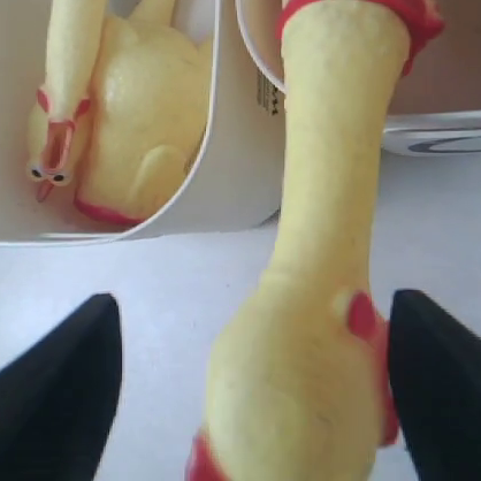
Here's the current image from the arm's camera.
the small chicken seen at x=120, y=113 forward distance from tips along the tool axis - 0.203 m.
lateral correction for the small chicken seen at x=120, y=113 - 0.071 m left.
